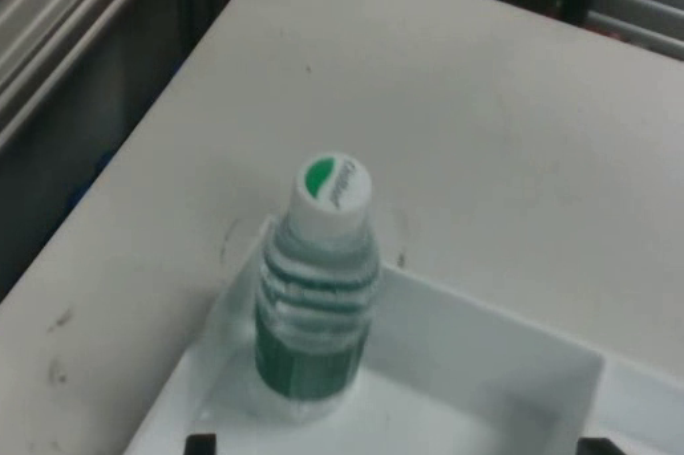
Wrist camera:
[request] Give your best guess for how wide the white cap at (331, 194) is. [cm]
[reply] 3.3 centimetres
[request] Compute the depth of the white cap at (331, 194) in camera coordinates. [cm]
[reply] 34.4 centimetres
